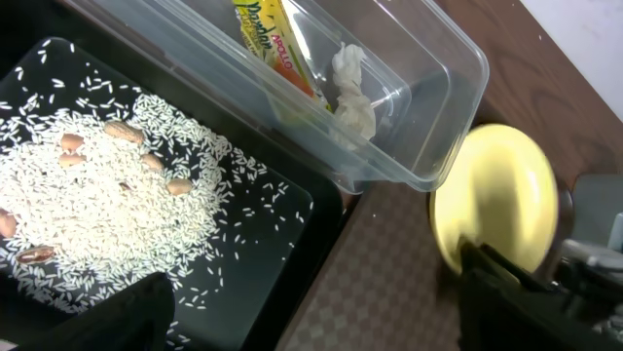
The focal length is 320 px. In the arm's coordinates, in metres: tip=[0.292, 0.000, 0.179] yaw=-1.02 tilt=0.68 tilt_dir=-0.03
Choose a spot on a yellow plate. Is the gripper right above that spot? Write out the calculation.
Yellow plate: at (494, 203)
Going straight down, the gripper lands at: (221, 235)
Gap right in the picture: about 0.321 m
Gap up in the picture: about 0.031 m
Picture right, in the arm's axes = (cos(yaw), sin(yaw)) = (cos(-1.02), sin(-1.02)) = (0.523, -0.852)
Picture up, in the arm's axes = (-sin(yaw), cos(yaw)) = (0.852, 0.523)
Move = gap right * picture right + gap up * picture up = 0.321 * (0.523, -0.852) + 0.031 * (0.852, 0.523) = (0.194, -0.257) m
New position = tip + move = (0.292, 0.000) + (0.194, -0.257) = (0.486, -0.257) m
Length of the move = sqrt(0.194^2 + (-0.257)^2) = 0.322 m
Lined up (within 0.02 m)? 0.322 >= 0.02, so no
